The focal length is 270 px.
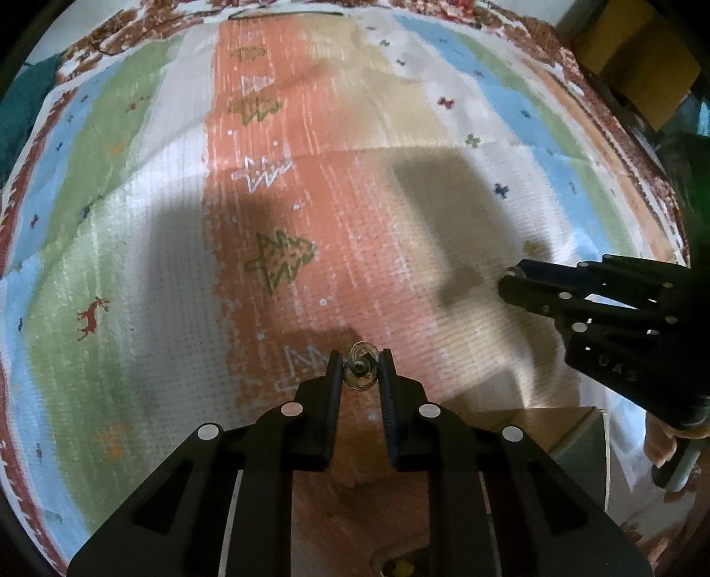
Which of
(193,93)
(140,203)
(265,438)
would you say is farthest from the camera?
(193,93)

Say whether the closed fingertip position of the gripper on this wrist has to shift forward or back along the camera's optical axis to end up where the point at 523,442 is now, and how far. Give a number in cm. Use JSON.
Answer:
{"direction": "back", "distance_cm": 7.1}

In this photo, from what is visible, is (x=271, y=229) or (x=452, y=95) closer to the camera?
(x=271, y=229)

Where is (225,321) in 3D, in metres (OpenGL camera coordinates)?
(-0.074, -0.015, -0.138)

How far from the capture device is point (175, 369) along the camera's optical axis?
0.123 meters

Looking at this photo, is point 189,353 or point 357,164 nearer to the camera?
point 189,353

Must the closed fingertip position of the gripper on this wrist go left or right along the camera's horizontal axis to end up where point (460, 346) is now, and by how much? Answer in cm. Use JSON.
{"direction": "right", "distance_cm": 6.3}

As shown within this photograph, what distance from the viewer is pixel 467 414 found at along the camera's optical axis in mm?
149

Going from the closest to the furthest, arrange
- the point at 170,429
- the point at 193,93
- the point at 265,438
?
the point at 265,438 < the point at 170,429 < the point at 193,93

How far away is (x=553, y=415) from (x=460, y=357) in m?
0.075

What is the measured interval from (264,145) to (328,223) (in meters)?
0.085

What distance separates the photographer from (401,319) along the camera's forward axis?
6.21 inches

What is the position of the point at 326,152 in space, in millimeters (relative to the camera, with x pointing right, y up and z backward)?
(-24, 104, -182)

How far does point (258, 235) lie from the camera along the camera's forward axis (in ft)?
0.509

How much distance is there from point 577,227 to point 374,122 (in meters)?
0.237

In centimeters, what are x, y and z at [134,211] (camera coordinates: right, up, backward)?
(-15.8, 5.7, -13.6)

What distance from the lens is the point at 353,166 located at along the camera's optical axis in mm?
181

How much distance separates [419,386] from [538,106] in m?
0.486

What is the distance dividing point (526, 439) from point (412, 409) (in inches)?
1.51

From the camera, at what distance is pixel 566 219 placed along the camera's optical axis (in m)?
0.219

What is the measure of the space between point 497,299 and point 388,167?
0.125 metres

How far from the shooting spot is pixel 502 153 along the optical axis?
22.1 centimetres

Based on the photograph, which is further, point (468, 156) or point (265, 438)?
point (468, 156)

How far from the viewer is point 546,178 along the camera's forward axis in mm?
227

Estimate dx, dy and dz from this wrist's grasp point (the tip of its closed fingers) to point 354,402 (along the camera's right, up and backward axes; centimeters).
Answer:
(-0.3, -2.4, -0.8)

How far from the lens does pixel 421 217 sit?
18.1cm

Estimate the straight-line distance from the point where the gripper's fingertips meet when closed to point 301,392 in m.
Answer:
0.044
